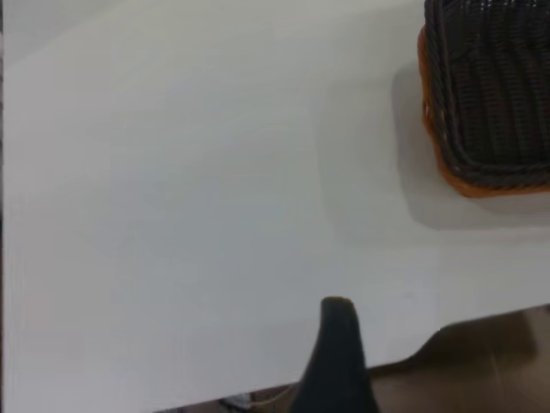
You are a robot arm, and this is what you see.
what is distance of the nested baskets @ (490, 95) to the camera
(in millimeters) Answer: That's 588 mm.
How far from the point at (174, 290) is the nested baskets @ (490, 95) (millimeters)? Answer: Around 410 mm, point to point.
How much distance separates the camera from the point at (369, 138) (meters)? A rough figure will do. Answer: Roughly 0.64 m from the viewpoint.
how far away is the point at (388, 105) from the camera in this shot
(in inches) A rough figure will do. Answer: Approximately 26 in.
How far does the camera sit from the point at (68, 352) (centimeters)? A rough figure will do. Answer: 56 cm from the camera.
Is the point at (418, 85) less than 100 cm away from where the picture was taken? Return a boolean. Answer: True
